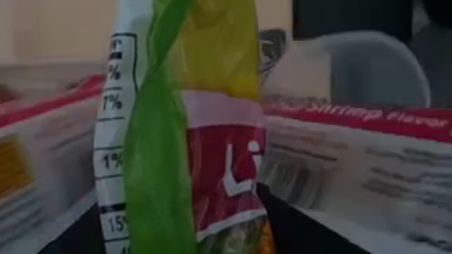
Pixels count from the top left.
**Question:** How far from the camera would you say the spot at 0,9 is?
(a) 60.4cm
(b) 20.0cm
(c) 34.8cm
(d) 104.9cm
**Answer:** b

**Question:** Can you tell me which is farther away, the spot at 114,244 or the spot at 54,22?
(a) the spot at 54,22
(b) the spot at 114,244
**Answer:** a

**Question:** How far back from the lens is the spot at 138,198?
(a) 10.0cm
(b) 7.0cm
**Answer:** b

